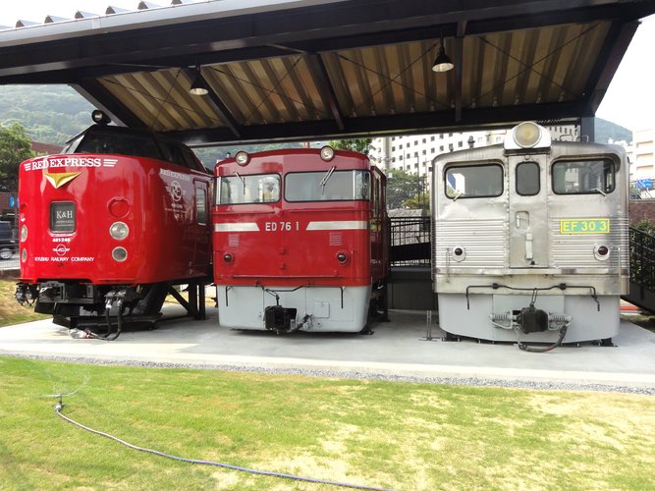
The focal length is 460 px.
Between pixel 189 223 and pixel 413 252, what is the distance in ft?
17.9

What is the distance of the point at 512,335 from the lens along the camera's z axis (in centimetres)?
714

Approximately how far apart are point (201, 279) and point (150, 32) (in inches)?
195

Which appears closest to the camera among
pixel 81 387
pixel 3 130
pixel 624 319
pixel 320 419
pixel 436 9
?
pixel 320 419

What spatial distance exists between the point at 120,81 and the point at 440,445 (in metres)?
10.6

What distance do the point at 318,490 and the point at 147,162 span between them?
671 cm

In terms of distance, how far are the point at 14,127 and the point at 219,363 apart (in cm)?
4976

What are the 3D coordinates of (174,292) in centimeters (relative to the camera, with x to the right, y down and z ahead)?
(-316, 96, 954)

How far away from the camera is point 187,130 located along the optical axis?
1304 centimetres

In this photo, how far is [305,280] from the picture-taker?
24.7ft

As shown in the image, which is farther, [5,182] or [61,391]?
[5,182]

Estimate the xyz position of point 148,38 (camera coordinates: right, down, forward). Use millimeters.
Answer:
(-3008, -3480, 7789)

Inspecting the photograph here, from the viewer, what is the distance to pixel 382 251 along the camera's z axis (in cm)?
921

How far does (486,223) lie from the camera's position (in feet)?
23.0

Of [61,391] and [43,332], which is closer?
[61,391]

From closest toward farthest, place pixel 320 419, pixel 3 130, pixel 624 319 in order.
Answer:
pixel 320 419
pixel 624 319
pixel 3 130

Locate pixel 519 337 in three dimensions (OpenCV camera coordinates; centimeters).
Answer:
(295, 141, 709)

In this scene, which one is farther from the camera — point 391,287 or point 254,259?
point 391,287

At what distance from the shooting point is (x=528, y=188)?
6.96m

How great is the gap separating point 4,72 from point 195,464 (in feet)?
28.5

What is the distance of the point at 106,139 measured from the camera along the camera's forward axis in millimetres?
8489

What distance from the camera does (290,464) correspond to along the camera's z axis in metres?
3.32

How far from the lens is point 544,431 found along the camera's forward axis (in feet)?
12.9
